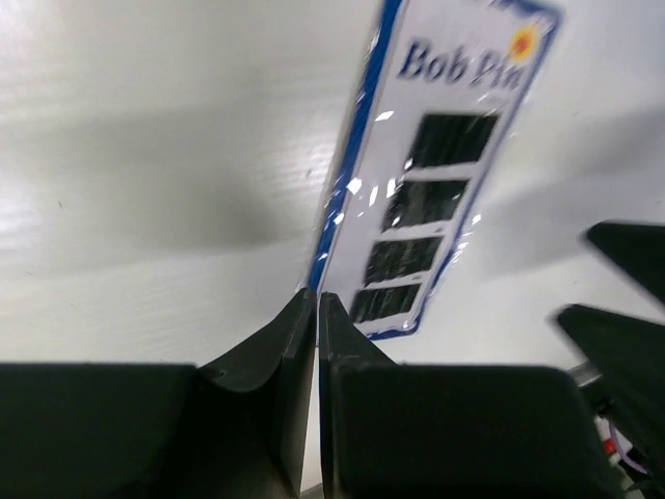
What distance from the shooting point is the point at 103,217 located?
130 mm

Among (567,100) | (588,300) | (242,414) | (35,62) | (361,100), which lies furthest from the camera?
(588,300)

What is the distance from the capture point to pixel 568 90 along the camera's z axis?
18.5 cm

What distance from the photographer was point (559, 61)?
0.567 feet

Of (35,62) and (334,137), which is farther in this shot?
(334,137)

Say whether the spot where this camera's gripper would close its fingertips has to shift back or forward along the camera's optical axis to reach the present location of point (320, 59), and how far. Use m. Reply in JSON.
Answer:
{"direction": "back", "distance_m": 0.019}

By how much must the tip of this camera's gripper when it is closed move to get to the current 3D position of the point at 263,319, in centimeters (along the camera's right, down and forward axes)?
(-2.5, 1.3, 3.6)

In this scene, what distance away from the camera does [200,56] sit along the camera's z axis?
0.379 ft

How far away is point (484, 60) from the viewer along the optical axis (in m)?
0.157

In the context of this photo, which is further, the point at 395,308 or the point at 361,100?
the point at 395,308

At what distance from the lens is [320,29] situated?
0.411ft

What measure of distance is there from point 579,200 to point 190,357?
230mm

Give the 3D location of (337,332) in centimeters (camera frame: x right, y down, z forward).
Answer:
(0.1, 2.0, 10.1)

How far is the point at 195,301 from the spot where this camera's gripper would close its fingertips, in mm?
51

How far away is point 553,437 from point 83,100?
12.8 cm

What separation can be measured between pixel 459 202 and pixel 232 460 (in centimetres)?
16.5

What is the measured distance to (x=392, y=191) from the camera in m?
0.174

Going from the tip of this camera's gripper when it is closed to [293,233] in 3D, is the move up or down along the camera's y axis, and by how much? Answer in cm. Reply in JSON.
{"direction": "up", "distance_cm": 2.5}

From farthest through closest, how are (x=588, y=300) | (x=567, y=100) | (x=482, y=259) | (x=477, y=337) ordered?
(x=588, y=300)
(x=477, y=337)
(x=482, y=259)
(x=567, y=100)

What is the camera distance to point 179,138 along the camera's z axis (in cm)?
12.6

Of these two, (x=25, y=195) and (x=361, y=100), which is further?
(x=361, y=100)

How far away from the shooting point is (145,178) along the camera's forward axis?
5.05 inches

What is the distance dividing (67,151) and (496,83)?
15.6 centimetres

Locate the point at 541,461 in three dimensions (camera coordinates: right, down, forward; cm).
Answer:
(1.5, 1.5, 2.9)

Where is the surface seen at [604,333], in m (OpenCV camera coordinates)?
(0.099, 0.029, 0.148)
